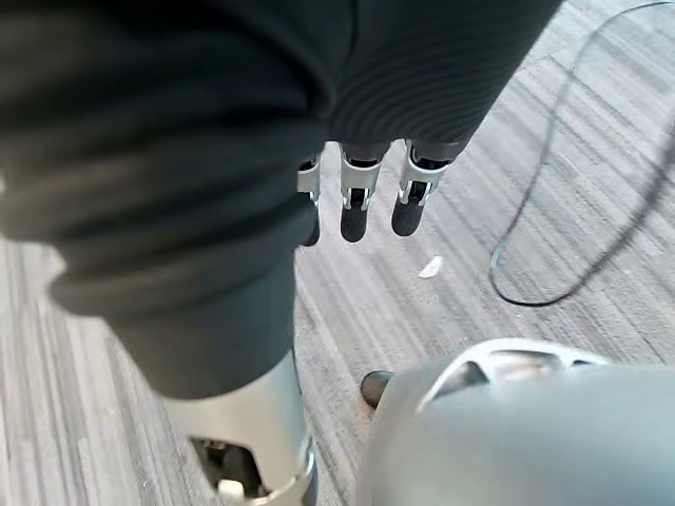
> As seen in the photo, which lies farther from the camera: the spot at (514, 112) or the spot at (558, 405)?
The spot at (514, 112)
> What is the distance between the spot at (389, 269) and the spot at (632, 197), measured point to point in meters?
About 0.453 m
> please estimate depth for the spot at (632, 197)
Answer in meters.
About 0.574 m
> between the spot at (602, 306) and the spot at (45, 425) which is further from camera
The spot at (45, 425)
